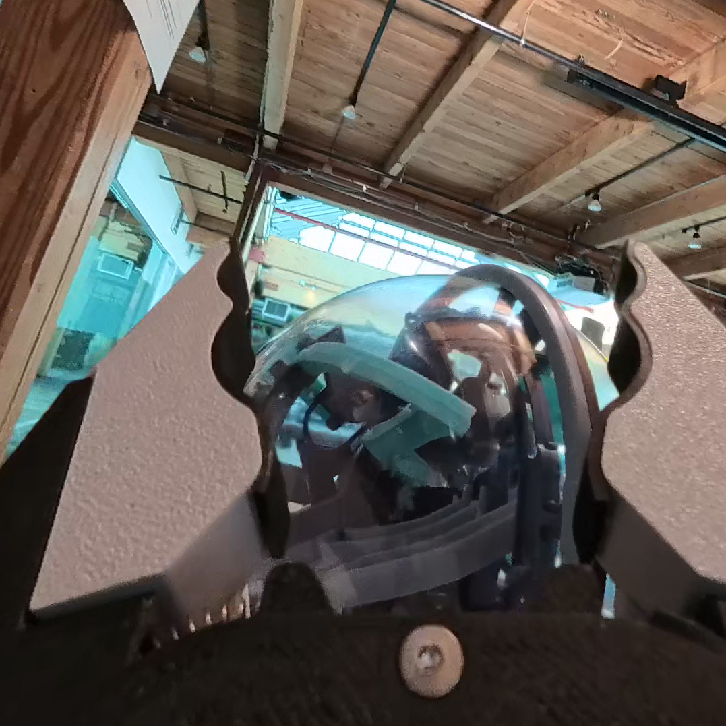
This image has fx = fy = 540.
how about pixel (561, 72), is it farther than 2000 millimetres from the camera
Yes
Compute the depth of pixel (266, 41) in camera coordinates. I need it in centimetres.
The camera is 409.5 centimetres from pixel (266, 41).
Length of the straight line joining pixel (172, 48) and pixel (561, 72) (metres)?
They're about 3.315 metres apart.
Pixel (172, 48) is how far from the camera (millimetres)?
I'd estimate 1028 millimetres.
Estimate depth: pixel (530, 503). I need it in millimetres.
Around 139 millimetres.
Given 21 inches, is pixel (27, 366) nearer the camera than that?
No
